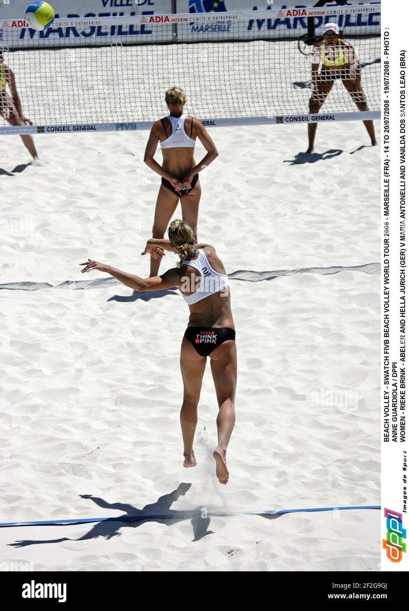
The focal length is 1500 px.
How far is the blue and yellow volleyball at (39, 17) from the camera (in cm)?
1457.0
